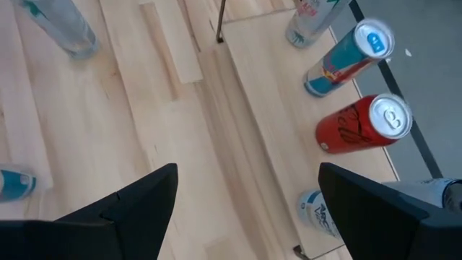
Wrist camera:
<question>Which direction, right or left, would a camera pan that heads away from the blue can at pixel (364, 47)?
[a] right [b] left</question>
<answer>[b] left</answer>
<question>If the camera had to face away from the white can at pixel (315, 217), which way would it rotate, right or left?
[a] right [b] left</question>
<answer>[b] left</answer>
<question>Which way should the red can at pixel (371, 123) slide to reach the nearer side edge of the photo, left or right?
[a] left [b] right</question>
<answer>[b] right</answer>
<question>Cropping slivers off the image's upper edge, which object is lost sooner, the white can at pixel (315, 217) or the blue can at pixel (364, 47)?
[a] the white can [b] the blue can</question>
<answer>[b] the blue can</answer>
